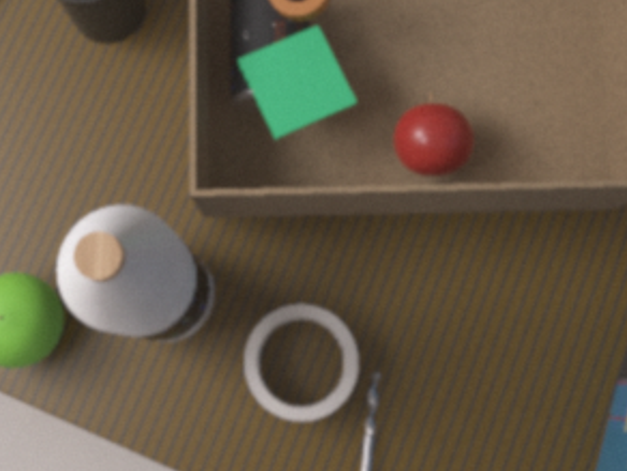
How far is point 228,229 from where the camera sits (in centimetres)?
93.7

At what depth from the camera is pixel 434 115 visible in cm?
88.0

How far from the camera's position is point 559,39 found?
95.9 cm

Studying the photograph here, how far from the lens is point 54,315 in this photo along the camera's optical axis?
0.873 meters

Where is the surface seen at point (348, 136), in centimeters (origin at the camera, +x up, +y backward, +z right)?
(9.3, -94.6, 3.3)

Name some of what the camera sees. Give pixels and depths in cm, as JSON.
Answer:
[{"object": "bottle", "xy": [134, 276], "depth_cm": 65.3}]

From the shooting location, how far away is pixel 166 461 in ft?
2.985

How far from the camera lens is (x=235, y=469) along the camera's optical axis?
90.9 cm

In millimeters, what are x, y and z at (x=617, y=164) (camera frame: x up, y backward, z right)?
(64, -920, 273)

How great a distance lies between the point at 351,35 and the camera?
95.9 centimetres

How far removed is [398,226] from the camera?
0.938 metres
